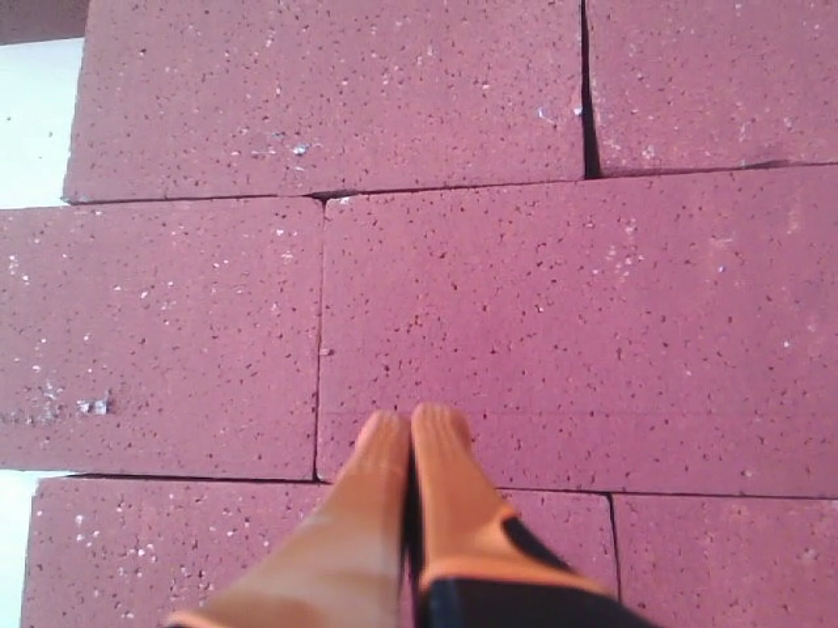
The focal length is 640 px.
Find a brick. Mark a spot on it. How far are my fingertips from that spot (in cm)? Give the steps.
Where the fingertips would meet: at (415, 458), depth ≈ 12.0 cm
Brick: at (159, 332), depth ≈ 28.4 cm
Forward = object depth - fingertip depth = 28.4 - 12.0 = 16.4 cm
Right of the fingertips ≈ -11.3 cm
Down from the fingertips ≈ -1.2 cm
Total distance = √(forward² + right² + down²) = √(16.4² + (-11.3)² + (-1.2)²) = 20.0 cm
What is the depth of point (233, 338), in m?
0.277
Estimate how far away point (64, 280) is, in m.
0.298
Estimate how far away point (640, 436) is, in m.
0.237
